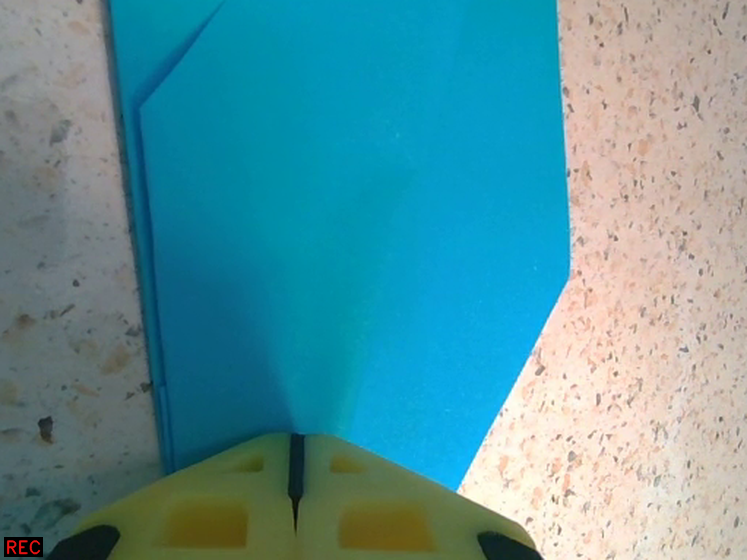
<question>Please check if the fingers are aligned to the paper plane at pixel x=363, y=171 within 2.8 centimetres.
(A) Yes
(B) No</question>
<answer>(B)</answer>
